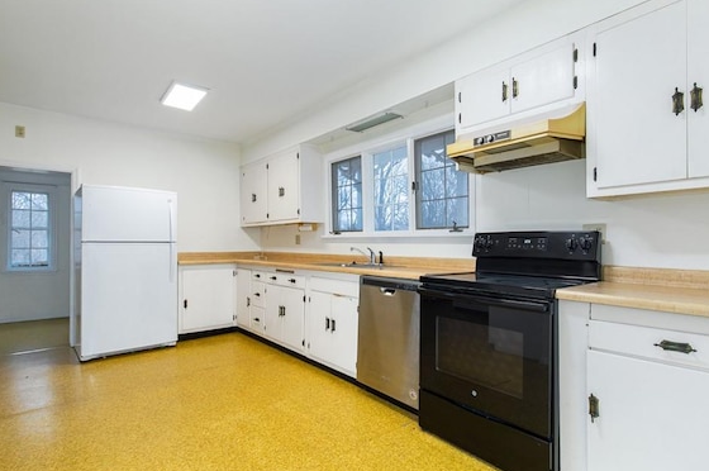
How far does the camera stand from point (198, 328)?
4.60 m

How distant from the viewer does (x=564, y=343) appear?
68.6 inches

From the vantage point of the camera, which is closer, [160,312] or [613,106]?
[613,106]

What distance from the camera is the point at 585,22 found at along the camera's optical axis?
2017 mm

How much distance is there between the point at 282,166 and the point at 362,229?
1.35m

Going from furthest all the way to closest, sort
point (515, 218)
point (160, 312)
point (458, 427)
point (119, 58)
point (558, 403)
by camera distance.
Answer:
point (160, 312) > point (119, 58) > point (515, 218) > point (458, 427) > point (558, 403)

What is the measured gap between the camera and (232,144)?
218 inches

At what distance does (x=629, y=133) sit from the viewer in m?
1.81

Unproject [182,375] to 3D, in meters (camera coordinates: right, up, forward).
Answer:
(-1.47, -1.20, 3.35)

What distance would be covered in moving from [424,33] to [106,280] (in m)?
3.63

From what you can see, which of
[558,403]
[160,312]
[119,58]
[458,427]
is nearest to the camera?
[558,403]

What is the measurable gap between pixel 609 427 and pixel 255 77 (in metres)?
3.41

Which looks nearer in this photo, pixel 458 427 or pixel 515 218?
pixel 458 427

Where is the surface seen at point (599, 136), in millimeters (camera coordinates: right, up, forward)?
(1211, 489, 1915)

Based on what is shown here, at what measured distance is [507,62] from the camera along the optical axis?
2.33 meters

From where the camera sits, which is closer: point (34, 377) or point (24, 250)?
point (34, 377)

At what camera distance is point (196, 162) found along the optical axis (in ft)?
17.1

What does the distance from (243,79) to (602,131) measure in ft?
9.16

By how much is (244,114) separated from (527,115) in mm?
3132

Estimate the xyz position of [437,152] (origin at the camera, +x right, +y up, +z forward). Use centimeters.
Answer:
(68, 67, 318)

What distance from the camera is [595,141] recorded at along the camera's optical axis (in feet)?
6.33

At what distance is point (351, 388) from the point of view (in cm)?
304

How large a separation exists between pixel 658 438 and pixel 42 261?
744cm
